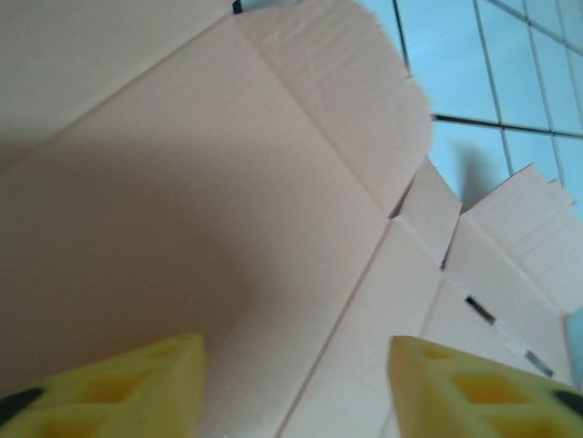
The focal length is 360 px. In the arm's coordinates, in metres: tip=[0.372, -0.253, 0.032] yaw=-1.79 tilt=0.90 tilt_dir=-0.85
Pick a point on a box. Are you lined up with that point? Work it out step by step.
Box: at (251, 200)
Where the gripper would land if lowered vertically: (249, 344)
Error right in the picture ≈ -0.001 m
Error up in the picture ≈ 0.046 m
Picture right, in the arm's axes = (cos(yaw), sin(yaw)) = (cos(-1.79), sin(-1.79)) = (-0.217, -0.976)
Picture up, in the arm's axes = (-sin(yaw), cos(yaw)) = (0.976, -0.217)
Move = error right * picture right + error up * picture up = -0.001 * (-0.217, -0.976) + 0.046 * (0.976, -0.217) = (0.045, -0.009) m
Target = tip + move = (0.372, -0.253) + (0.045, -0.009) = (0.417, -0.262) m
Length of the move = sqrt(0.045^2 + (-0.009)^2) = 0.046 m
Lined up (within 0.02 m)? 0.046 >= 0.02, so no
